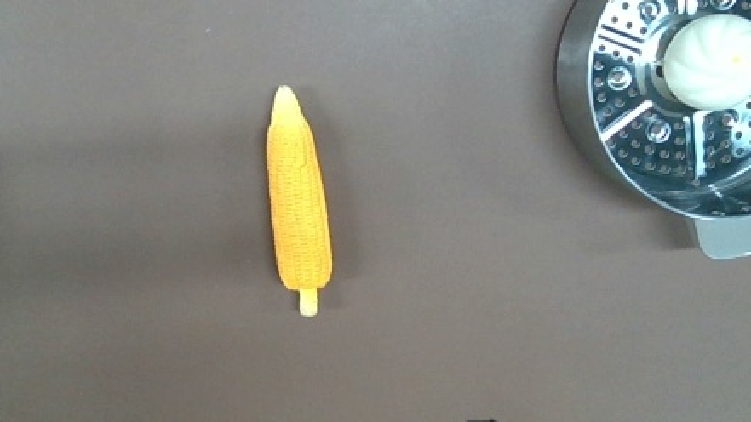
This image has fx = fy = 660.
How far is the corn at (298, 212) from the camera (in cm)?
59.9
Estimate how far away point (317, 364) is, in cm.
64.8
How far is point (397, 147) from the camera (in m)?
0.598
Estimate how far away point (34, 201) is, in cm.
62.2
